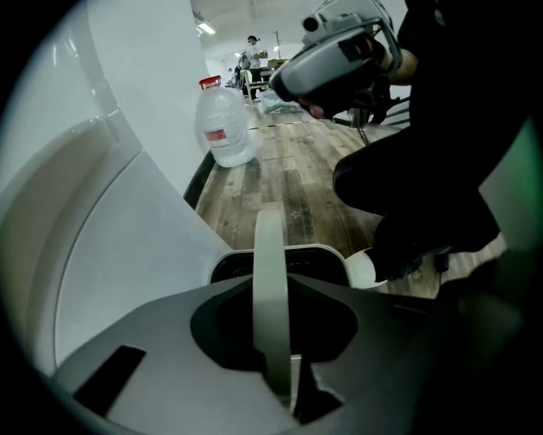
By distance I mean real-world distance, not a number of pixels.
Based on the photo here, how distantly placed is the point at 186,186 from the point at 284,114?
1448 mm

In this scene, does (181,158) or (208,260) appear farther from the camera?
(181,158)

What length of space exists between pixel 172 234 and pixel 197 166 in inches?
24.39

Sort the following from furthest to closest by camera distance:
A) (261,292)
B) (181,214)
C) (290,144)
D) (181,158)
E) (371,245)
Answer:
(290,144)
(181,158)
(371,245)
(181,214)
(261,292)

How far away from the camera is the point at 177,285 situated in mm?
131

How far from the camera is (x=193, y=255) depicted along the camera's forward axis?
18.0 cm

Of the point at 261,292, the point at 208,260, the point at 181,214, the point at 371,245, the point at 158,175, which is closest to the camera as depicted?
the point at 261,292

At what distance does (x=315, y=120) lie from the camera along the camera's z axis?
3.526 ft

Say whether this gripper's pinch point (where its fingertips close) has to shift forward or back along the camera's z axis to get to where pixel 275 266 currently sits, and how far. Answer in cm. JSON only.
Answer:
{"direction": "back", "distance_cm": 2.1}

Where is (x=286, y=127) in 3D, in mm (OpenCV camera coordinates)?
(147, -799, 1023)

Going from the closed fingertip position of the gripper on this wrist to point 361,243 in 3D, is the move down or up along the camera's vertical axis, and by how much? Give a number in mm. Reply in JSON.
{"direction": "down", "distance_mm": 46}

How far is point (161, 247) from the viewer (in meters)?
0.122

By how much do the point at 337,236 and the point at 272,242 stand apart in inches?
15.56

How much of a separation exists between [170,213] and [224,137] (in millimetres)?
596

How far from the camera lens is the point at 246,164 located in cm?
72.7

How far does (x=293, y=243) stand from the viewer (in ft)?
1.386

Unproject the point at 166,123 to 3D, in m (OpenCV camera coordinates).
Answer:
(-0.426, -0.377, 0.372)

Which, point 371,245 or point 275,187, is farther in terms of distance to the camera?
point 275,187

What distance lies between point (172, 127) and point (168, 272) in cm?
61.5

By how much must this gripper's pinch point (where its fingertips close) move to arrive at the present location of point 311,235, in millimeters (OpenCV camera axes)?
(137, 19, 320)

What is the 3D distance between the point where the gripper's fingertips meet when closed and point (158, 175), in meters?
0.186

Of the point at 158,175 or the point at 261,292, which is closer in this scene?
the point at 261,292

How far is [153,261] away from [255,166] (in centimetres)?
67.9

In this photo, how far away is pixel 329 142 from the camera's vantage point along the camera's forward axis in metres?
0.781

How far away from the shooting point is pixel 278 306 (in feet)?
0.237

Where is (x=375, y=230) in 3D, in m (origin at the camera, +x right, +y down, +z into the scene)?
(0.396, 0.059, 0.400)

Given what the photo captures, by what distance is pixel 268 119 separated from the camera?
1.230 m
